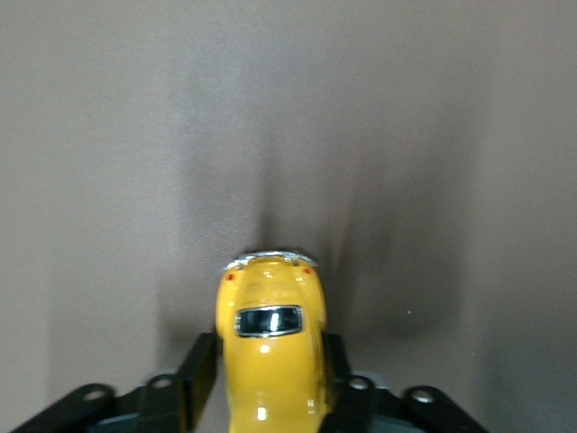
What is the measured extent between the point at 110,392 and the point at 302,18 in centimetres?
16.2

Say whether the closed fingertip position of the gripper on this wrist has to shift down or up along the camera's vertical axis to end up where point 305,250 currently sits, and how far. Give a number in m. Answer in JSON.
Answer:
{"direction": "up", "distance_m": 0.048}

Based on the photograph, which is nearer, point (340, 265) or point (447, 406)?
point (447, 406)

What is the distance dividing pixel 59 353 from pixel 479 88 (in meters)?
0.230

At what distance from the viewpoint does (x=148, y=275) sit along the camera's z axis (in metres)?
0.161

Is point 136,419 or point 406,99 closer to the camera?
point 136,419

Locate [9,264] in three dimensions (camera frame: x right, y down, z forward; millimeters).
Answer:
(-128, 20, 158)

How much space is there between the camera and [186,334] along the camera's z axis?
165mm

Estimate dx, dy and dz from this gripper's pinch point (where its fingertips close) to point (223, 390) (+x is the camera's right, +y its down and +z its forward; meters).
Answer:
(-0.023, 0.020, 0.005)

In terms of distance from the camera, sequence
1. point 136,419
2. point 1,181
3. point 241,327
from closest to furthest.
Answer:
point 136,419
point 241,327
point 1,181

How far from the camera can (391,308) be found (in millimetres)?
167

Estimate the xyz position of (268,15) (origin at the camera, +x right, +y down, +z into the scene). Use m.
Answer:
(-0.010, -0.088, 0.150)

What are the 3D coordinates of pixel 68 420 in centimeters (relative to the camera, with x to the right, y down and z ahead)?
(-6.1, 5.5, 9.6)

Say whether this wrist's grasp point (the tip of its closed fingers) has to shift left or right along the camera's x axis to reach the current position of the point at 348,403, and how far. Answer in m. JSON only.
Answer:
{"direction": "right", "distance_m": 0.027}

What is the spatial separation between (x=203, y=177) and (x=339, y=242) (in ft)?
0.225

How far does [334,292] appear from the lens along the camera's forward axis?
0.542 feet

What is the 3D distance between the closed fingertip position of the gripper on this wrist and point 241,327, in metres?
0.039

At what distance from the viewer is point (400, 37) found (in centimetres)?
15.3

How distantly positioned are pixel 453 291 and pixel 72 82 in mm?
198

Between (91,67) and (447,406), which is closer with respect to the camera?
(447,406)

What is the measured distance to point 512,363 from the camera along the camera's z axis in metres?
0.173

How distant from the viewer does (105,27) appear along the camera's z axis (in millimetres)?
148

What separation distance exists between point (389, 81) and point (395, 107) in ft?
0.039

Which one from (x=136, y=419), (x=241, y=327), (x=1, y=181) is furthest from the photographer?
(x=1, y=181)

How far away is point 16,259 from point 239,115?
12.1cm

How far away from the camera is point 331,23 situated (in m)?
0.151

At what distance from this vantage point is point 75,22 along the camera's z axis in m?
0.147
